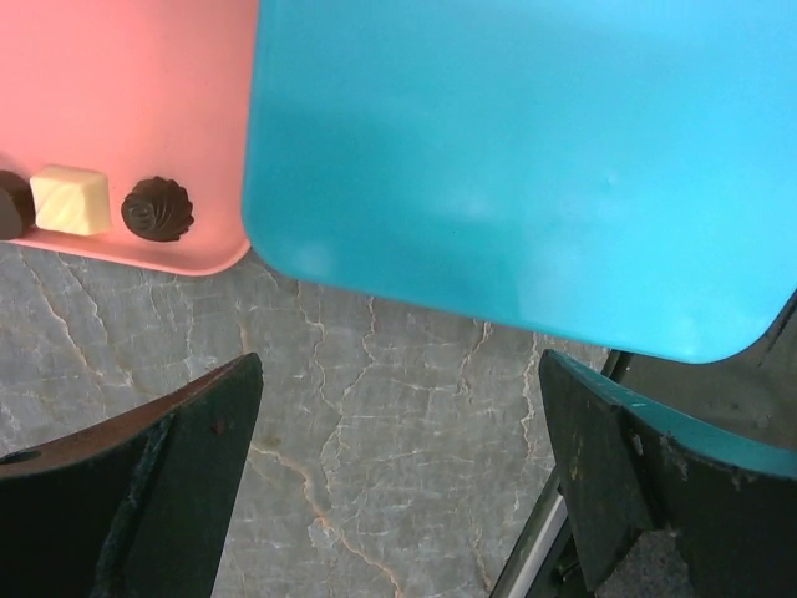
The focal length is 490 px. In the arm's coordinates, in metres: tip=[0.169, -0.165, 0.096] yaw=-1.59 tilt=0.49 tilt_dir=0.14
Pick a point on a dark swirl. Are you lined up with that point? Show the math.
Dark swirl: pixel (156, 211)
Where the gripper would land: (417, 270)
Gap right in the picture ≈ -0.111 m
Gap up in the picture ≈ 0.031 m
Picture right, in the arm's axes = (cos(yaw), sin(yaw)) = (cos(-1.59), sin(-1.59)) = (-0.019, -1.000)
Picture up, in the arm's axes = (-sin(yaw), cos(yaw)) = (1.000, -0.019)
Move = gap right * picture right + gap up * picture up = -0.111 * (-0.019, -1.000) + 0.031 * (1.000, -0.019) = (0.033, 0.110) m
Target = tip + move = (0.169, -0.165) + (0.033, 0.110) = (0.202, -0.055) m
Distance to move = sqrt(0.033^2 + 0.110^2) = 0.115 m
Lined up (within 0.02 m)? 0.115 >= 0.02, so no
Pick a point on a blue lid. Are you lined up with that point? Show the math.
Blue lid: pixel (570, 168)
Where the gripper would land: (417, 270)
Gap right in the picture ≈ 0.047 m
Gap up in the picture ≈ 0.056 m
Picture right, in the arm's axes = (cos(yaw), sin(yaw)) = (cos(-1.59), sin(-1.59)) = (-0.019, -1.000)
Picture up, in the arm's axes = (-sin(yaw), cos(yaw)) = (1.000, -0.019)
Move = gap right * picture right + gap up * picture up = 0.047 * (-0.019, -1.000) + 0.056 * (1.000, -0.019) = (0.055, -0.048) m
Target = tip + move = (0.169, -0.165) + (0.055, -0.048) = (0.224, -0.213) m
Distance to move = sqrt(0.055^2 + (-0.048)^2) = 0.073 m
Lined up (within 0.02 m)? 0.073 >= 0.02, so no
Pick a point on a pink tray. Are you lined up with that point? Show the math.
Pink tray: pixel (128, 90)
Where the gripper would land: (417, 270)
Gap right in the picture ≈ -0.121 m
Gap up in the picture ≈ 0.079 m
Picture right, in the arm's axes = (cos(yaw), sin(yaw)) = (cos(-1.59), sin(-1.59)) = (-0.019, -1.000)
Picture up, in the arm's axes = (-sin(yaw), cos(yaw)) = (1.000, -0.019)
Move = gap right * picture right + gap up * picture up = -0.121 * (-0.019, -1.000) + 0.079 * (1.000, -0.019) = (0.081, 0.119) m
Target = tip + move = (0.169, -0.165) + (0.081, 0.119) = (0.250, -0.046) m
Distance to move = sqrt(0.081^2 + 0.119^2) = 0.144 m
Lined up (within 0.02 m)? 0.144 >= 0.02, so no
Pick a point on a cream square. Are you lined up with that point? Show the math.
Cream square: pixel (70, 196)
Where the gripper would land: (417, 270)
Gap right in the picture ≈ -0.148 m
Gap up in the picture ≈ 0.037 m
Picture right, in the arm's axes = (cos(yaw), sin(yaw)) = (cos(-1.59), sin(-1.59)) = (-0.019, -1.000)
Picture up, in the arm's axes = (-sin(yaw), cos(yaw)) = (1.000, -0.019)
Move = gap right * picture right + gap up * picture up = -0.148 * (-0.019, -1.000) + 0.037 * (1.000, -0.019) = (0.040, 0.147) m
Target = tip + move = (0.169, -0.165) + (0.040, 0.147) = (0.209, -0.018) m
Distance to move = sqrt(0.040^2 + 0.147^2) = 0.152 m
Lined up (within 0.02 m)? 0.152 >= 0.02, so no
